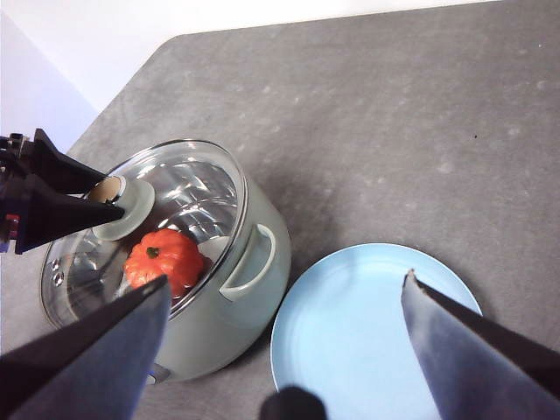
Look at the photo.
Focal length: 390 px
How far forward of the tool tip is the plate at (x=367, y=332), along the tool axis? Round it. Around 20 cm forward.
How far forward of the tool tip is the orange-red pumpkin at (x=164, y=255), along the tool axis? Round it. Around 25 cm forward.
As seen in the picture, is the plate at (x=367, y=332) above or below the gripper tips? In the picture, the plate at (x=367, y=332) is below the gripper tips.
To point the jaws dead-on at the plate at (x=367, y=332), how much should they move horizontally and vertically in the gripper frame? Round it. Slide 8 cm right and 18 cm down.
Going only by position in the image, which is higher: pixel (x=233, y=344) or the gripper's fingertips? The gripper's fingertips are higher in the image.
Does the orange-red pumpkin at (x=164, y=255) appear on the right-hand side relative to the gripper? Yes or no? No.
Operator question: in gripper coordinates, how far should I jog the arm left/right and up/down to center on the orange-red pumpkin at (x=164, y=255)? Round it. Shift 13 cm left and 12 cm down.
